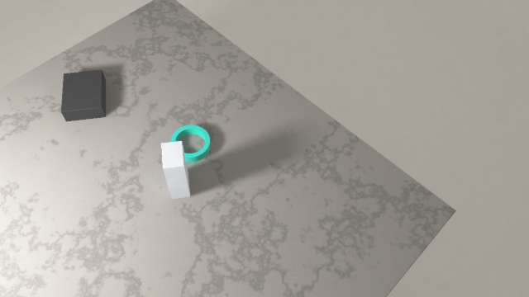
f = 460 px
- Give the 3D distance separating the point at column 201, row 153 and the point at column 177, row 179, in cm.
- 13.7 cm.
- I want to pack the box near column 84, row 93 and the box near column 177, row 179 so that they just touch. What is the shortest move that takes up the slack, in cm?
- 25.6 cm.
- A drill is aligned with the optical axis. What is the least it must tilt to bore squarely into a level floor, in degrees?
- 33°.
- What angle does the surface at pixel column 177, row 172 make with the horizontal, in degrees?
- 90°.
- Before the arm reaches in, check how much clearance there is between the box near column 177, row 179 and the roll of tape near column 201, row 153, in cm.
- 3.3 cm.
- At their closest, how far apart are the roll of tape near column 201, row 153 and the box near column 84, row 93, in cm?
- 19.9 cm.
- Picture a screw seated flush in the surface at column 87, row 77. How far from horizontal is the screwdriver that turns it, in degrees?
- 90°.
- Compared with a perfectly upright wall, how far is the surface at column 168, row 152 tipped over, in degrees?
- 90°.
